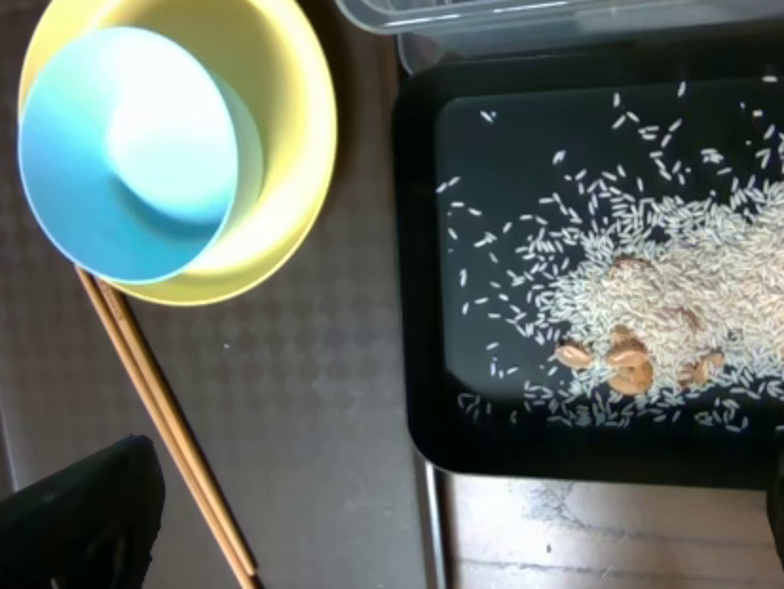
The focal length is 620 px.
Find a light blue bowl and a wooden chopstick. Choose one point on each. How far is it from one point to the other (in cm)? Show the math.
Light blue bowl: pixel (135, 190), depth ≈ 34.3 cm
Wooden chopstick: pixel (107, 301), depth ≈ 35.2 cm
Offset across the image ≈ 6.6 cm
Depth offset = 35.2 - 34.3 = 0.9 cm
Distance = √(offset across the image² + depth offset²) = √(6.6² + 0.9²) = 6.7 cm
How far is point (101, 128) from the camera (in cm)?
33.4
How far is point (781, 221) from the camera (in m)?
0.28
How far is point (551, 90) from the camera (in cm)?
29.2
